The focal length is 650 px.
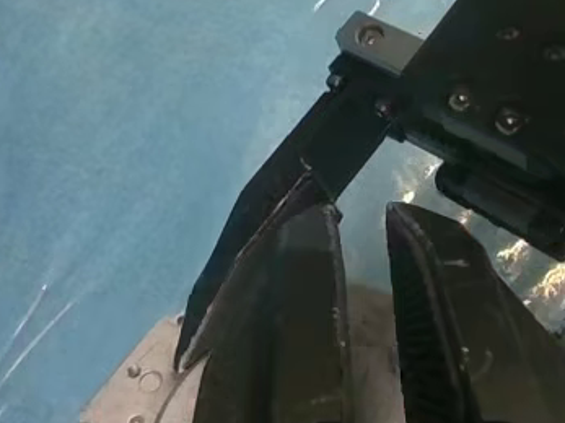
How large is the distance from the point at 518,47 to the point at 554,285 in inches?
4.69

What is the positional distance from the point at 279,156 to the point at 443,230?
0.203ft

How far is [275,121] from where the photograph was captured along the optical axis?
0.816 feet

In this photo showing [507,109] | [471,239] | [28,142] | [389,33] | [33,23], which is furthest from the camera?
[33,23]

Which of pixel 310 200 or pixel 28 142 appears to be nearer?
pixel 310 200

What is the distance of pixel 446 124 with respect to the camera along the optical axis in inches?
4.70

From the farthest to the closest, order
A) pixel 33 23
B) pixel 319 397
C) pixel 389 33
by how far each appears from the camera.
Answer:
pixel 33 23 > pixel 389 33 > pixel 319 397

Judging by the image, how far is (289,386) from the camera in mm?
64

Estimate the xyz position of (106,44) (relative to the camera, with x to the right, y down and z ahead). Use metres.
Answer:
(-0.077, -0.073, 0.277)

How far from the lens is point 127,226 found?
21.6 cm

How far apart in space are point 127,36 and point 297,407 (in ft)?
0.820

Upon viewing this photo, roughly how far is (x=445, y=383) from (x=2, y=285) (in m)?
0.169

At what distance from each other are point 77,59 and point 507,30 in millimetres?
205

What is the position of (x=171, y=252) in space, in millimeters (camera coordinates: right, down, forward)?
(-36, 13, 210)

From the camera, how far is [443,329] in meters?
0.072

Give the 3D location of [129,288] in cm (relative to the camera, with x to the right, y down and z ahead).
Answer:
(-4.7, 2.4, 20.1)

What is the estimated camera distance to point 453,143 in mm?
143

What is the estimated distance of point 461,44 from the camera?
11.8 centimetres

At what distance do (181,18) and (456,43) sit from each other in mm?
198

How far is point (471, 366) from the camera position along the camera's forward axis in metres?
0.066

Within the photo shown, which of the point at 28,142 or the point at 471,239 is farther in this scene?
the point at 28,142

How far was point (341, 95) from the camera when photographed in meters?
0.143
